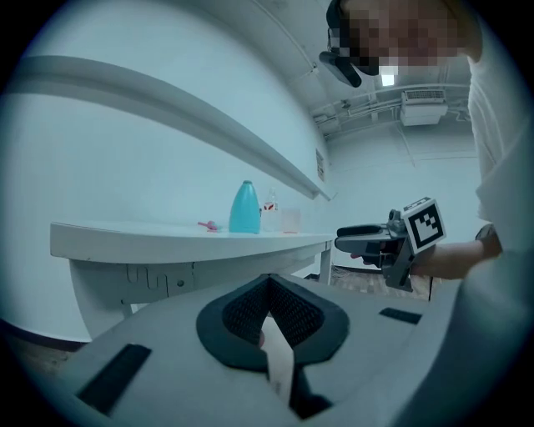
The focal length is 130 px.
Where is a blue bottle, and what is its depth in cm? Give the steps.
Pixel: (244, 207)
Opposite edges: (232, 206), (260, 207)
Span in the image = sqrt((260 - 232)^2 + (207 - 206)^2) = 28 px
Actual span ≈ 7.1 cm
Distance from the camera = focal length * actual span / span in the image = 130 * 7.1 / 28 = 33.0 cm
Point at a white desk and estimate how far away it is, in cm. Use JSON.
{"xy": [168, 239], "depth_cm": 8.9}
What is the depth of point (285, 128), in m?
1.237
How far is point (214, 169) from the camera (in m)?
0.787
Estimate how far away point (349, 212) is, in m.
2.250
